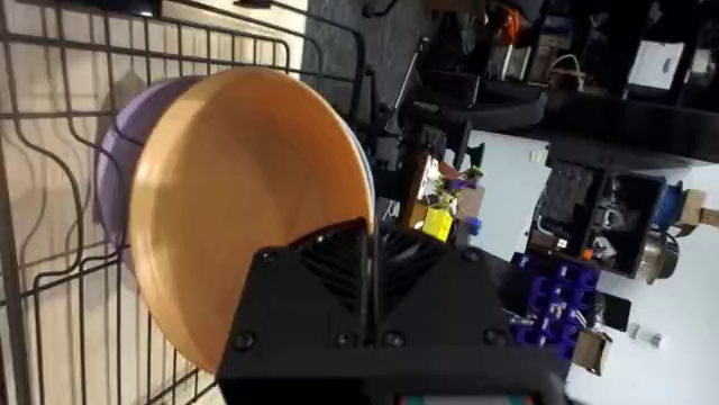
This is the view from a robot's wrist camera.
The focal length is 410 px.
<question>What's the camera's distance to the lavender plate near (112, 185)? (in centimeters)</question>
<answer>It's roughly 28.8 centimeters from the lens.</answer>
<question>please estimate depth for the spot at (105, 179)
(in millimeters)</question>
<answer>I'd say 283 millimeters.</answer>
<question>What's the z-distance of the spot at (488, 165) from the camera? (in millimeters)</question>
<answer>It's about 3645 millimeters away.</answer>
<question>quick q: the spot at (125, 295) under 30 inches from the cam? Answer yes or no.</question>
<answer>yes</answer>
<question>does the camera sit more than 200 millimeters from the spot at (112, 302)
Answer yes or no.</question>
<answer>yes</answer>
